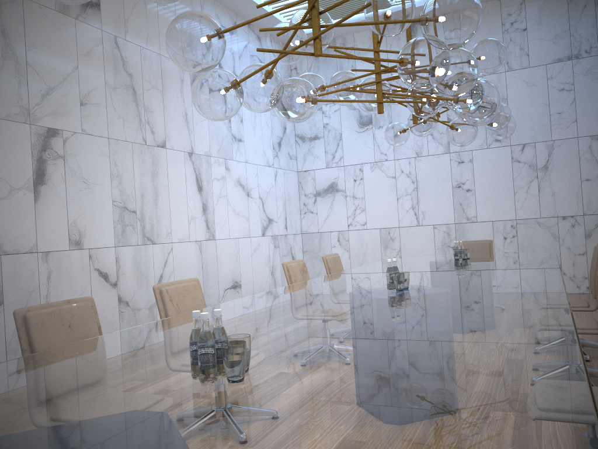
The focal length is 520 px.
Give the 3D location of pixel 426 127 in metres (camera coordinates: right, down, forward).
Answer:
(1.22, -0.92, 4.94)

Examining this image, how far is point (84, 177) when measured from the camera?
5.60 metres

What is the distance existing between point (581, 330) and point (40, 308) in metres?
3.55

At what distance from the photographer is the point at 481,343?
1858 millimetres

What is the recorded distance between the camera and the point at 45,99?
5.22 metres

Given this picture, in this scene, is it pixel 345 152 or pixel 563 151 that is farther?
pixel 345 152

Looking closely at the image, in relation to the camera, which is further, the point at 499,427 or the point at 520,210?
the point at 520,210

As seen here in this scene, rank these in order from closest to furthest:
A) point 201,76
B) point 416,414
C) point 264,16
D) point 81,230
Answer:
1. point 416,414
2. point 264,16
3. point 201,76
4. point 81,230

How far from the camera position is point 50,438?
121 cm

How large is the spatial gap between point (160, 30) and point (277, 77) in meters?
4.63

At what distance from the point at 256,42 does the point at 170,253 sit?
4478mm

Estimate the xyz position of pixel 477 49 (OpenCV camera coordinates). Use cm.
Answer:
(141, -138, 409)

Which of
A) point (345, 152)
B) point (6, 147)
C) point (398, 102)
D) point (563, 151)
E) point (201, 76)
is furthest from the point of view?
point (345, 152)

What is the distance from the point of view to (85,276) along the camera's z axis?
5523mm

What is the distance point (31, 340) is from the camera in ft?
8.26

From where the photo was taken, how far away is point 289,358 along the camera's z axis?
1.82 m

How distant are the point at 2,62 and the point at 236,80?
128 inches

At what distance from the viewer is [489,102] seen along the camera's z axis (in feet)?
10.2

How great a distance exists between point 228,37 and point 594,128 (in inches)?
237

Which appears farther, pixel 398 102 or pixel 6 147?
pixel 6 147

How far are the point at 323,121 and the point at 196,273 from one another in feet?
14.6

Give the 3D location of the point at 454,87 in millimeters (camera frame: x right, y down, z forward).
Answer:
(884, -781, 2953)

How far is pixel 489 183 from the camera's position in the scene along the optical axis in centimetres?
888
